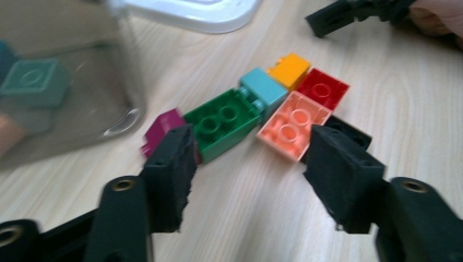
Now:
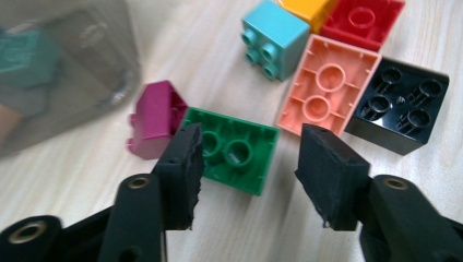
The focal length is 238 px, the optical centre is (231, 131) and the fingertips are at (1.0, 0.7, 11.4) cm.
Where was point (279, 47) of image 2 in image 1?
[265, 104]
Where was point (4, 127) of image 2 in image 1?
[5, 142]
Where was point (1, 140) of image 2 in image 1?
[1, 153]
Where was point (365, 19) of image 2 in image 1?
[323, 92]
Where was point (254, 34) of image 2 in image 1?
[247, 91]
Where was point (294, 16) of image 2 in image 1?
[278, 83]
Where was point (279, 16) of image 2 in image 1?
[266, 81]
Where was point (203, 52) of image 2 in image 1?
[201, 97]
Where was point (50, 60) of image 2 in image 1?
[62, 86]
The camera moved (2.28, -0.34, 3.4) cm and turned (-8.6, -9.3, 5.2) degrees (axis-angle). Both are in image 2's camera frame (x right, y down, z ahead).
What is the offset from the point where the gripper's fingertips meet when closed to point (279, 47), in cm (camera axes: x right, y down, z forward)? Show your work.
Match in image 1: (265, 104)
Lens distortion: small
With the camera's turn undone = (265, 104) rotated by (8.6, 9.3, -5.2) degrees = (303, 60)
Shift in x = 303 − 279 = 24 px
Pixels from centre = 303 − 231 = 72 px
Depth = (focal length × move right − pixels from centre × move ahead) / shift = (238 × 2.28 − 72 × 3.4) / 24 = (542.64 − 244.8) / 24 = 297.84 / 24 = 12.4 cm
Right of the camera = (x − centre x) × depth / focal length = (279 − 231) × 12.4 / 238 = 2.5 cm
Down from the camera = (y − centre y) × depth / focal length = (47 − 131) × 12.4 / 238 = -4.4 cm
Offset = (right, down, depth) − fingertips = (2.5, -4.4, 12.4) − (1.0, 0.7, 11.4) = (1.5, -5.1, 1.0) cm
Is that point where the fingertips would close? no
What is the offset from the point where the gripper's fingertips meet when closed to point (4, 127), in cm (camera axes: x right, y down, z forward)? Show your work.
Match in image 1: (5, 142)
Lens distortion: small
With the camera's turn undone = (5, 142) rotated by (8.6, 9.3, -5.2) degrees = (69, 123)
Shift in x = 69 − 4 = 65 px
Pixels from centre = 69 − 231 = -162 px
Depth = (focal length × move right − pixels from centre × move ahead) / shift = (238 × 2.28 − (-162) × 3.4) / 65 = (542.64 − (-550.8)) / 65 = 1093.44 / 65 = 16.8 cm
Right of the camera ≈ -16.2 cm
Down from the camera ≈ -0.3 cm
Offset = (right, down, depth) − fingertips = (-16.2, -0.3, 16.8) − (1.0, 0.7, 11.4) = (-17.2, -1.0, 5.4) cm
Is that point where the fingertips would close? no
